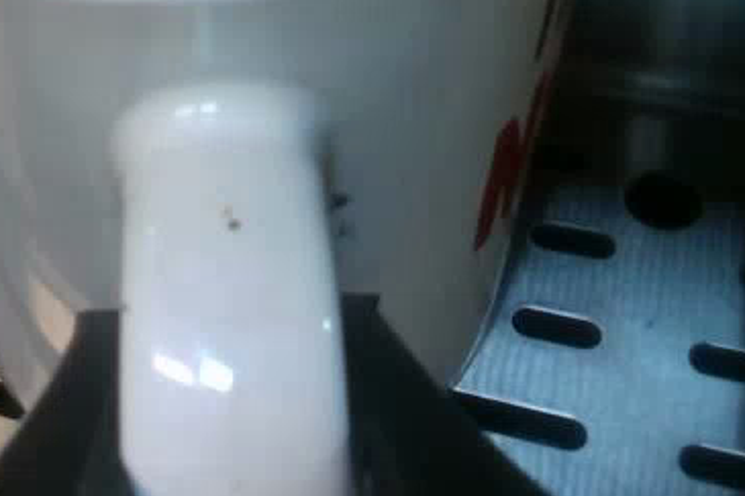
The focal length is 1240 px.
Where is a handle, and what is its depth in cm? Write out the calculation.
Position in the image: (233, 423)
Edge pixels: (123, 335), (339, 328)
Apparent size = √((339 - 123)² + (335 - 328)²) = 216 px
Real size ≈ 1.6 cm
Distance = focal length × real size / apparent size = 1240 × 1.6 / 216 = 9.2 cm
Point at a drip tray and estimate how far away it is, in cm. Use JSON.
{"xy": [660, 372], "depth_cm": 17.4}
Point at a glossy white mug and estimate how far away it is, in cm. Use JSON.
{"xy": [203, 150], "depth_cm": 10.0}
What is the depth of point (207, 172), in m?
0.098
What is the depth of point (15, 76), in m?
0.106
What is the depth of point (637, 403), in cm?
17.1
